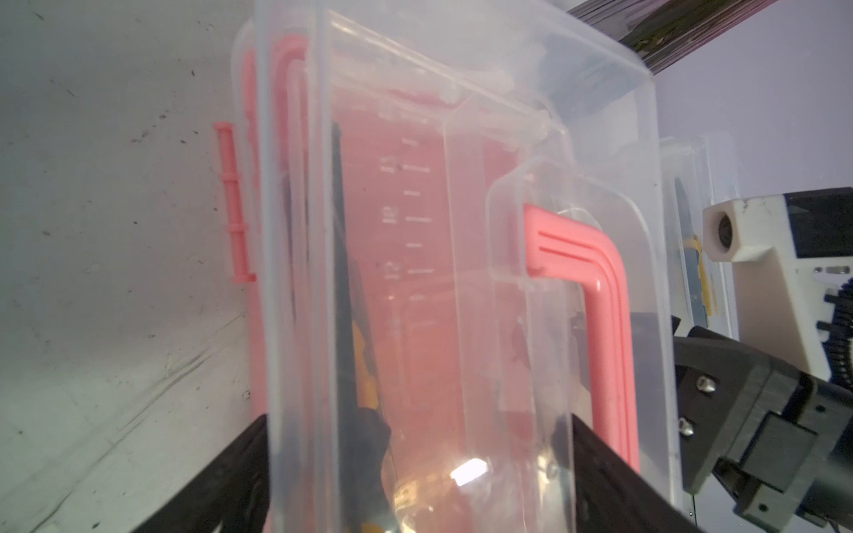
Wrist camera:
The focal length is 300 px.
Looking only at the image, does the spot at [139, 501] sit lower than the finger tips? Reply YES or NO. YES
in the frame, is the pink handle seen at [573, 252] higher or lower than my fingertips higher
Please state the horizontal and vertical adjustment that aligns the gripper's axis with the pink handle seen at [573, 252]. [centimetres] right 4.7 cm; up 4.9 cm
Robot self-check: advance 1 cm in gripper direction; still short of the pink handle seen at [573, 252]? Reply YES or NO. YES
